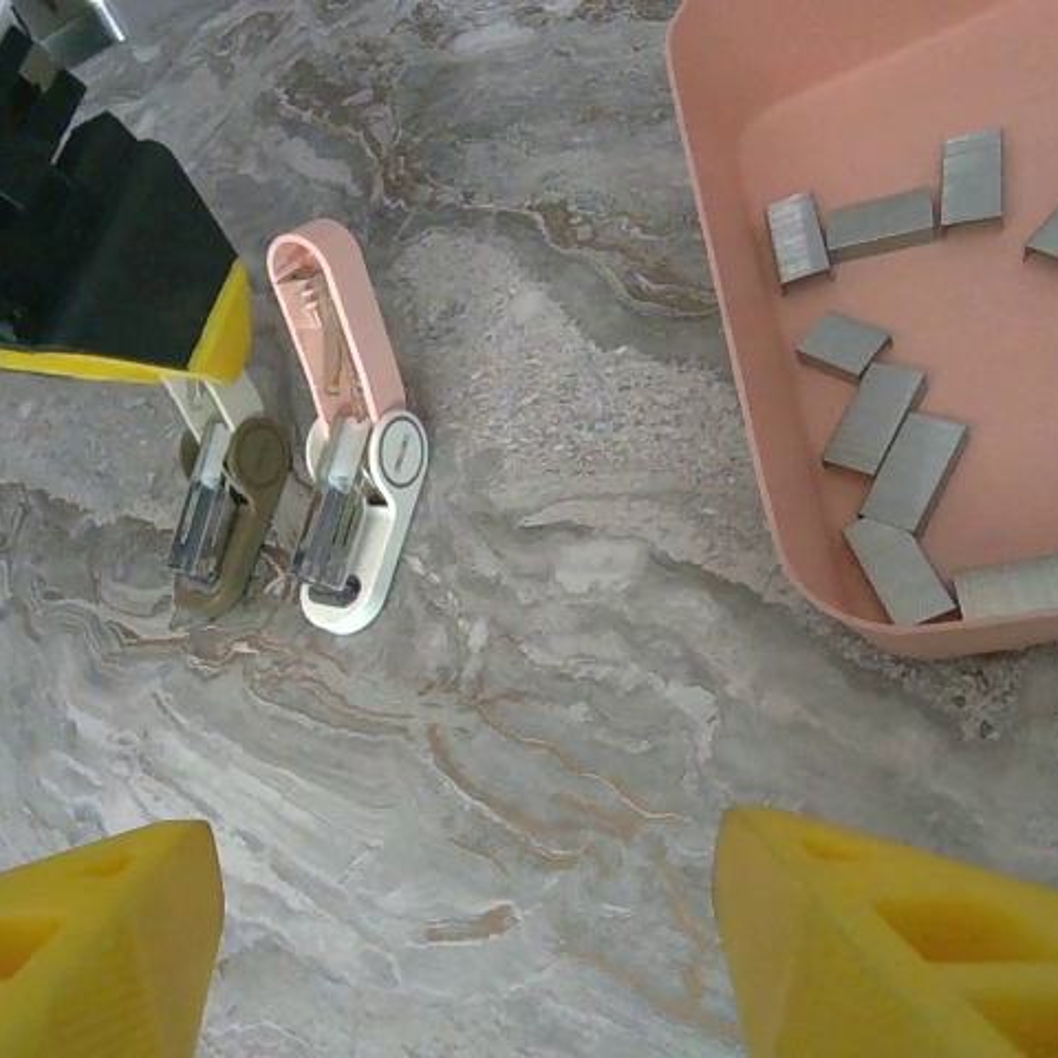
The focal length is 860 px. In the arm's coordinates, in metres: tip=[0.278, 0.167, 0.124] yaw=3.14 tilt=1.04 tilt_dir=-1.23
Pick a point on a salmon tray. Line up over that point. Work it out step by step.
Salmon tray: at (728, 285)
Going straight down, the gripper lands at: (733, 919)
Error right in the picture ≈ 0.032 m
Error up in the picture ≈ 0.122 m
Picture right, in the arm's axes = (cos(yaw), sin(yaw)) = (cos(3.14), sin(3.14)) = (-1.000, 0.002)
Picture up, in the arm's axes = (-sin(yaw), cos(yaw)) = (-0.002, -1.000)
Move = error right * picture right + error up * picture up = 0.032 * (-1.000, 0.002) + 0.122 * (-0.002, -1.000) = (-0.032, -0.122) m
Target = tip + move = (0.278, 0.167) + (-0.032, -0.122) = (0.246, 0.045) m
Length of the move = sqrt((-0.032)^2 + (-0.122)^2) = 0.126 m
Lined up already (within 0.02 m)? 0.126 >= 0.02, so no
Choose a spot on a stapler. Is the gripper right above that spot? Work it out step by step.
Stapler: at (360, 472)
Going straight down, the gripper lands at: (733, 919)
Error right in the picture ≈ -0.079 m
Error up in the picture ≈ 0.122 m
Picture right, in the arm's axes = (cos(yaw), sin(yaw)) = (cos(3.14), sin(3.14)) = (-1.000, 0.002)
Picture up, in the arm's axes = (-sin(yaw), cos(yaw)) = (-0.002, -1.000)
Move = error right * picture right + error up * picture up = -0.079 * (-1.000, 0.002) + 0.122 * (-0.002, -1.000) = (0.079, -0.122) m
Target = tip + move = (0.278, 0.167) + (0.079, -0.122) = (0.357, 0.045) m
Length of the move = sqrt(0.079^2 + (-0.122)^2) = 0.145 m
Lined up (within 0.02 m)? 0.145 >= 0.02, so no
